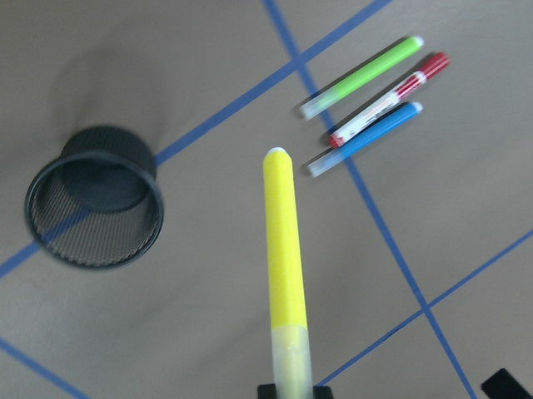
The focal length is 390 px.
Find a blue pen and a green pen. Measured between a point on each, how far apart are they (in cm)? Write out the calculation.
Blue pen: pixel (408, 110), depth ≈ 41.8 cm
Green pen: pixel (411, 45), depth ≈ 39.7 cm
Difference in the image plane ≈ 6.2 cm
Depth difference = 41.8 - 39.7 = 2.1 cm
Distance = √(difference in the image plane² + depth difference²) = √(6.2² + 2.1²) = 6.5 cm
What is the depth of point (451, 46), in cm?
42.5
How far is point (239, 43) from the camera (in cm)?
35.4
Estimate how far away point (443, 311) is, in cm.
57.7
